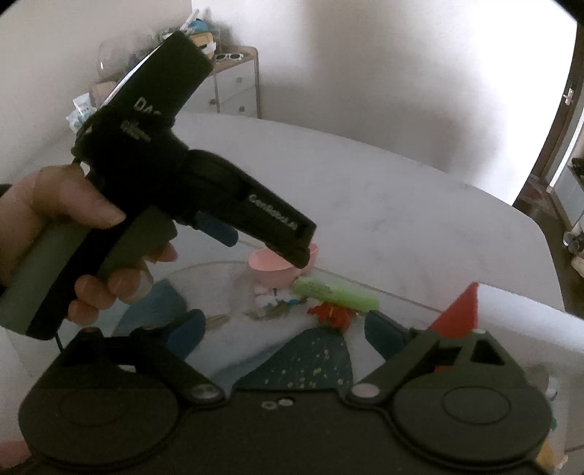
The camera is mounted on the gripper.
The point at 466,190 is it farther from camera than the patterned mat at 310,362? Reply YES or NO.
YES
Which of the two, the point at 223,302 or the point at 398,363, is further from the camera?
The point at 223,302
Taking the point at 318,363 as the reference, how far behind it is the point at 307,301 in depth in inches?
Approx. 1.4 inches
